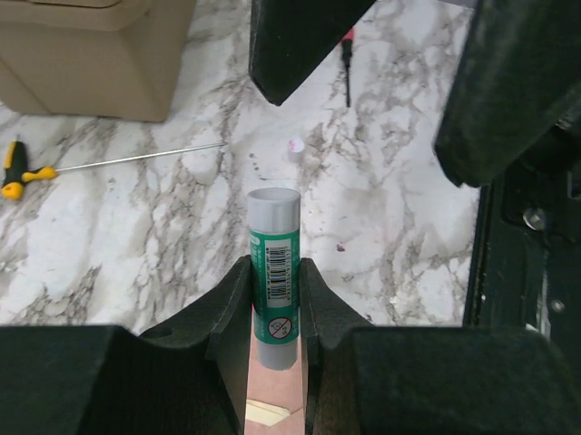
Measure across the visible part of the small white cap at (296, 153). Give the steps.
Actual size ≈ 2.8 cm
Edges: (296, 139), (296, 162)
Apparent size = 162 − 139 = 23 px
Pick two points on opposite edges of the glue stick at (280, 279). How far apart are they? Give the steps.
Actual size ≈ 1.4 cm
Edges: (253, 279), (297, 279)
Apparent size = 297 − 253 = 44 px
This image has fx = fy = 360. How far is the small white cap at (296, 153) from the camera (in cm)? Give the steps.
Distance = focal length × actual size ÷ apparent size = 360 × 2.8 ÷ 23 = 43.8 cm
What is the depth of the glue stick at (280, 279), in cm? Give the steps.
Distance = focal length × actual size ÷ apparent size = 360 × 1.4 ÷ 44 = 11.5 cm
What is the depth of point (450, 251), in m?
0.391
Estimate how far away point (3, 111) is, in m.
0.454
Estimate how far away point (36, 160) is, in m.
0.425
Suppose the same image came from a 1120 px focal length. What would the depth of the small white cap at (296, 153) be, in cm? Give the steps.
Distance = focal length × actual size ÷ apparent size = 1120 × 2.8 ÷ 23 = 136.3 cm
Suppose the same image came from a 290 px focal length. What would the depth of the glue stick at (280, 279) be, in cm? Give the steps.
Distance = focal length × actual size ÷ apparent size = 290 × 1.4 ÷ 44 = 9.2 cm
